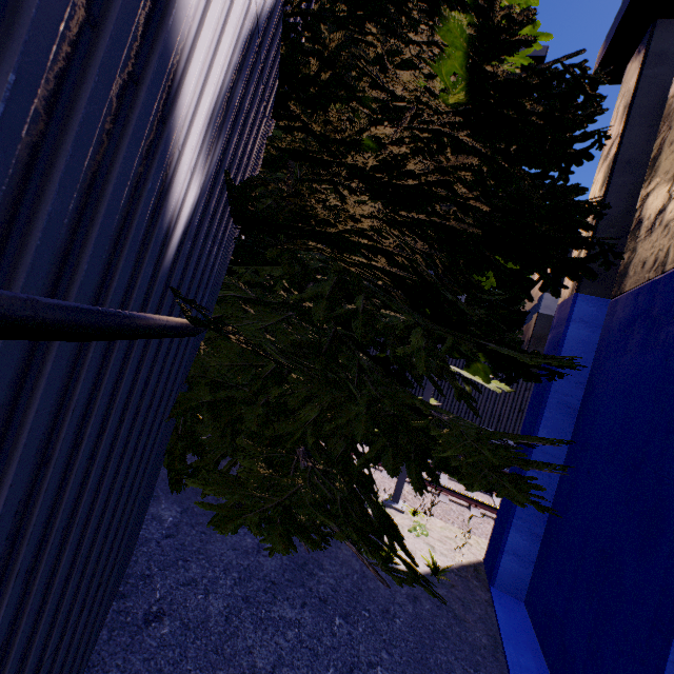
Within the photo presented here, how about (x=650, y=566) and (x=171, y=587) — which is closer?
(x=650, y=566)

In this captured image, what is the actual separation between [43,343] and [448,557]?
7.02 meters

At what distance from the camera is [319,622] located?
12.3 ft

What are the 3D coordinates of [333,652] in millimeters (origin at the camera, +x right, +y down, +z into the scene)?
(-38, 3228, 3449)

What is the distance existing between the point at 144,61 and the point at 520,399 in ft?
44.6

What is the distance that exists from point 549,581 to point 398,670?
2617 millimetres

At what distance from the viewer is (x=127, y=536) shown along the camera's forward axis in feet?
8.36

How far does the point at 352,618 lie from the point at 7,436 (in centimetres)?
439

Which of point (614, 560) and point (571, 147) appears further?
point (571, 147)

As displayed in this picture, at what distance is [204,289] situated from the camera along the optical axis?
2.48 metres

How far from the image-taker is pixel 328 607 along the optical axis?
4.03 metres

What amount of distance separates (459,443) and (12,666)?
9.37ft

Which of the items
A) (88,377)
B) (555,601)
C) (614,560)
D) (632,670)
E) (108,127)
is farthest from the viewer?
(555,601)

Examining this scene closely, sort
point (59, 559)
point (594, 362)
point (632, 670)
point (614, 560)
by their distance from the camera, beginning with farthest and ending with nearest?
point (594, 362) > point (614, 560) > point (632, 670) > point (59, 559)

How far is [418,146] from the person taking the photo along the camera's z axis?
2.41 metres

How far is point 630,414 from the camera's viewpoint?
396cm

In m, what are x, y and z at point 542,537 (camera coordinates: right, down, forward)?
(3.25, 3.17, 5.32)

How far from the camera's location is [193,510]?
509cm

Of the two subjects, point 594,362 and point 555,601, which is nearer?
point 555,601

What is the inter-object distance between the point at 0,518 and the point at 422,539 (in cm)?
686

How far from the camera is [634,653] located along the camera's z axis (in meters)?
2.85

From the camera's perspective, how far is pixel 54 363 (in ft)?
3.53

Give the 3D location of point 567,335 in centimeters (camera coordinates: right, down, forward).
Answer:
(383, -3, 561)
